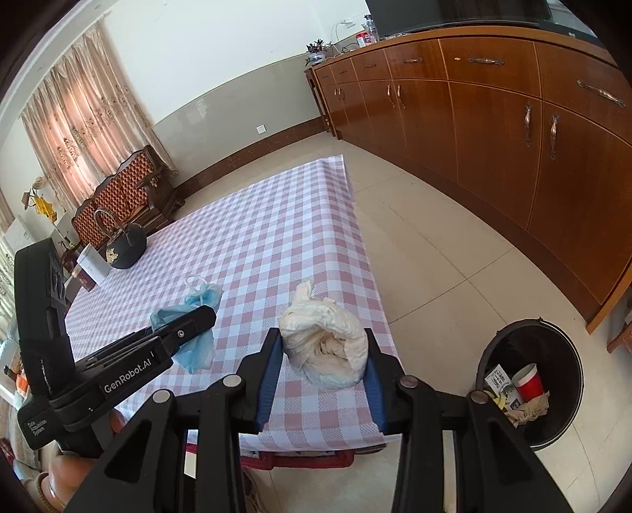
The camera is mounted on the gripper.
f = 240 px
**Question:** How far is the spot at column 362, row 321 from where the picture was taken?
A) 38.1 cm B) 13.0 cm C) 22.3 cm D) 7.6 cm
**Answer:** C) 22.3 cm

**Question:** How far is the squat black cast-iron kettle at column 124, row 244 from where the picture was taken?
A) 158.4 cm B) 48.2 cm C) 87.3 cm
**Answer:** B) 48.2 cm

**Question:** How far is the bunched cream-white tissue wad at column 324, row 347 from where the picture was taken?
A) 2.8 cm B) 5.5 cm C) 10.8 cm
**Answer:** C) 10.8 cm

**Question:** How far is the spot at column 293, row 116 from where the picture was taken?
A) 114.5 cm B) 29.5 cm C) 225.5 cm D) 58.2 cm
**Answer:** C) 225.5 cm

